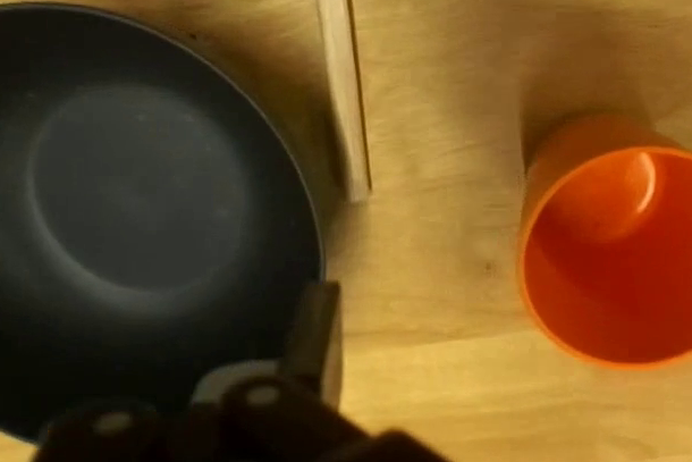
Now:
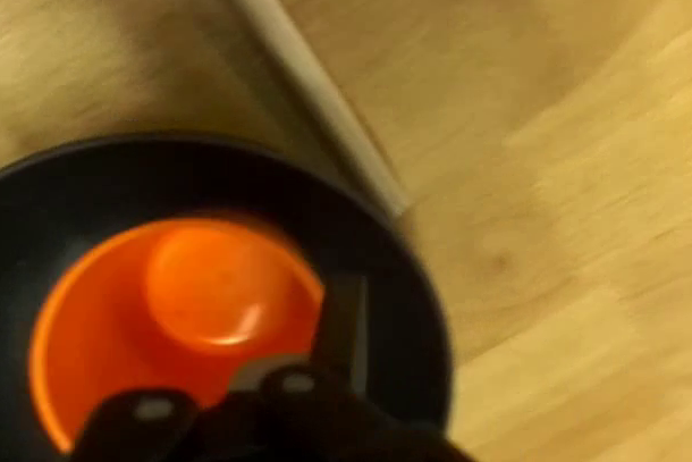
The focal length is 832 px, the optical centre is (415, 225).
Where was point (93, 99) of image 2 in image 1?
[204, 0]
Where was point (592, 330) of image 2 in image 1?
[541, 360]
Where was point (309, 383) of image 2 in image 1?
on the gripper
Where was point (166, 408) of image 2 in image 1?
on the gripper
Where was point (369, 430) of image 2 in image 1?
on the gripper
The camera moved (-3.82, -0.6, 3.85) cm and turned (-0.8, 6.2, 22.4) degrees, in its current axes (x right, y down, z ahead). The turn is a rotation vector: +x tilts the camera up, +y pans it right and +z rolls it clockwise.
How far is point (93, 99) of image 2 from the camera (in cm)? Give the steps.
Same point in image 1: (204, 0)
Lens distortion: small
Corrected for the turn = (204, 0) rotated by (0.8, -6.2, -22.4) degrees = (30, 98)
Parallax in x = 30 − 93 = -63 px
Pixels from centre = 30 − 415 = -385 px
Depth = (focal length × move right − pixels from centre × move ahead) ÷ parallax = (832 × (-3.82) − (-385) × 3.85) ÷ (-63) = (-3178.24 − (-1482.25)) ÷ (-63) = -1695.99 ÷ (-63) = 26.9 cm
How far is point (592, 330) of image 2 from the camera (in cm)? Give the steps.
Same point in image 1: (541, 360)
Lens distortion: small
Corrected for the turn = (541, 360) rotated by (0.8, -6.2, -22.4) degrees = (491, 307)
Parallax in x = 491 − 592 = -101 px
Pixels from centre = 491 − 415 = 76 px
Depth = (focal length × move right − pixels from centre × move ahead) ÷ parallax = (832 × (-3.82) − 76 × 3.85) ÷ (-101) = (-3178.24 − 292.6) ÷ (-101) = -3470.84 ÷ (-101) = 34.4 cm
